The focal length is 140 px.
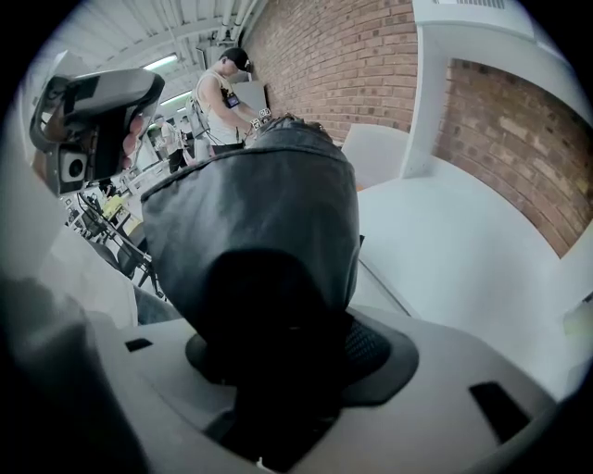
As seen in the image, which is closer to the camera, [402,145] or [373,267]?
[373,267]

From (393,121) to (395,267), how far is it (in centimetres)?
79.2

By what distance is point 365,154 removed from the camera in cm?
70.8

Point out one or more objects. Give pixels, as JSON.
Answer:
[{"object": "umbrella", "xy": [255, 222]}]

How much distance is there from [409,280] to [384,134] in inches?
30.38

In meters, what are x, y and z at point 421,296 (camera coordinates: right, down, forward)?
(0.181, 0.094, 0.163)

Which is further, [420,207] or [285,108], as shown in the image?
[285,108]

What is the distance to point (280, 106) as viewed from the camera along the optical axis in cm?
141.1

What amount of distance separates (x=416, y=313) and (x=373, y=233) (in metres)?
0.158

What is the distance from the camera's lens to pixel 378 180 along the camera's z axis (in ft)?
2.255

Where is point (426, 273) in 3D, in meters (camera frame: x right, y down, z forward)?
(0.211, 0.066, 0.185)

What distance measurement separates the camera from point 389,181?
1.287 feet

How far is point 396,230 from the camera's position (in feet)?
0.840

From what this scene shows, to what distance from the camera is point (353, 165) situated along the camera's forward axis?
797mm

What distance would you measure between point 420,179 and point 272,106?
85.24 inches

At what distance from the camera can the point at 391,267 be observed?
20.5 cm

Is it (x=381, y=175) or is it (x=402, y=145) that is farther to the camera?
(x=381, y=175)

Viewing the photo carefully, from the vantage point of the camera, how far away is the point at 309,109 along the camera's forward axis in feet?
3.356
